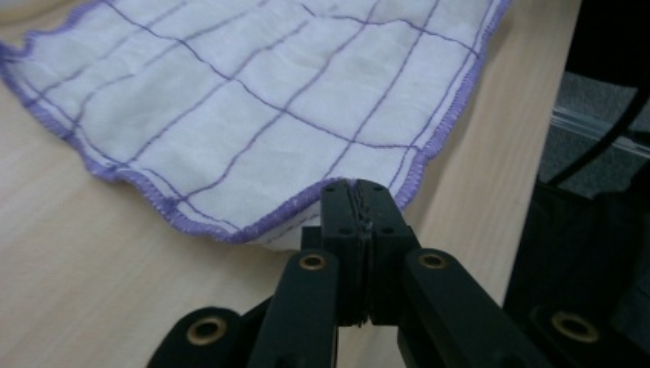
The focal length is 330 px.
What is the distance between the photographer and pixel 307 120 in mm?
189

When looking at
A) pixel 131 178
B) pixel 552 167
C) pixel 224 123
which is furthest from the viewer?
pixel 552 167

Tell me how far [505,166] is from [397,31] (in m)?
0.121

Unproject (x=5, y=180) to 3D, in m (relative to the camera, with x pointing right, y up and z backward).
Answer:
(-0.154, 0.002, -0.159)

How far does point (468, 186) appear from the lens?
0.560ft

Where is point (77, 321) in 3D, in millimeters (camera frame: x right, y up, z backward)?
(-94, -52, -126)

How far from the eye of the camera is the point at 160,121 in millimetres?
185

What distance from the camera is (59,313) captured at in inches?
4.99

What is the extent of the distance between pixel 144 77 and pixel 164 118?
0.042m

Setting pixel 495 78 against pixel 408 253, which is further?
pixel 495 78

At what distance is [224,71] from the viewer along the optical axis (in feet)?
0.693

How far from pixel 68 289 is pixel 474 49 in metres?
0.258

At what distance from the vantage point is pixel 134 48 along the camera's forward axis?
0.222 metres

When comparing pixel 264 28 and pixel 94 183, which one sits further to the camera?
pixel 264 28

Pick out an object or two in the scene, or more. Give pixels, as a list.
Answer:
- hem (307, 201)

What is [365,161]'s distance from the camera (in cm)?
17.2

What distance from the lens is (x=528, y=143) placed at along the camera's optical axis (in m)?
0.190

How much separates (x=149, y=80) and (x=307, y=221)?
0.512 ft
